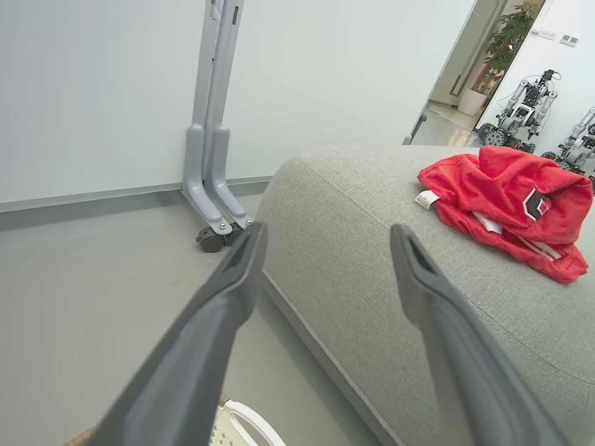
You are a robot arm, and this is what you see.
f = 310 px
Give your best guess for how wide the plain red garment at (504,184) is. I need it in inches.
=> 5
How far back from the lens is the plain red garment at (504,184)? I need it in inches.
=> 15
